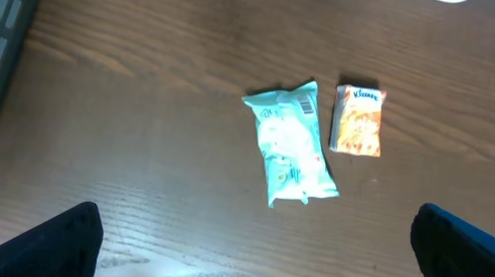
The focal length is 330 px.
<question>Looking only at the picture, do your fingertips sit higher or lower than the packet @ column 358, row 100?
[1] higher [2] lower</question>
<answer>[2] lower</answer>
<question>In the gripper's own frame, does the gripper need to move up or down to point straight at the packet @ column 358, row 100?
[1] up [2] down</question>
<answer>[2] down</answer>
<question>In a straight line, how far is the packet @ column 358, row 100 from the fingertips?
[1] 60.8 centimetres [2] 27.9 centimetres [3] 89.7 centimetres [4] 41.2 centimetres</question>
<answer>[2] 27.9 centimetres</answer>
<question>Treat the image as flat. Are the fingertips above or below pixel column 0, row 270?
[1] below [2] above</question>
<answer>[2] above</answer>
